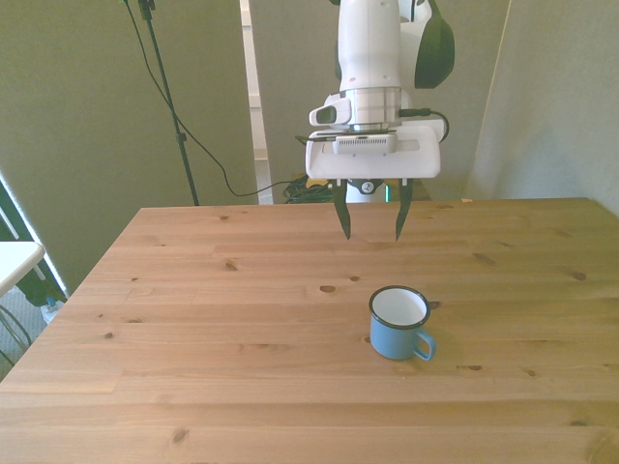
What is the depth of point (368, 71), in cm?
50.1
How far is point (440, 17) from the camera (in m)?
0.566
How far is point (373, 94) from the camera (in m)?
0.506
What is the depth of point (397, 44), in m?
0.501
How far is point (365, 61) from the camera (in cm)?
49.8
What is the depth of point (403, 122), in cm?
54.1
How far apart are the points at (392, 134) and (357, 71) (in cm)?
9.8
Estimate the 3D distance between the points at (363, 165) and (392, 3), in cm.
21.0
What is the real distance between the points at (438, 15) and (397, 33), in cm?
13.6
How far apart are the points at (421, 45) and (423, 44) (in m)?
0.003
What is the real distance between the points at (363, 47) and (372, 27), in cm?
2.6
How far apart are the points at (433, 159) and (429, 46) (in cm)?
16.7
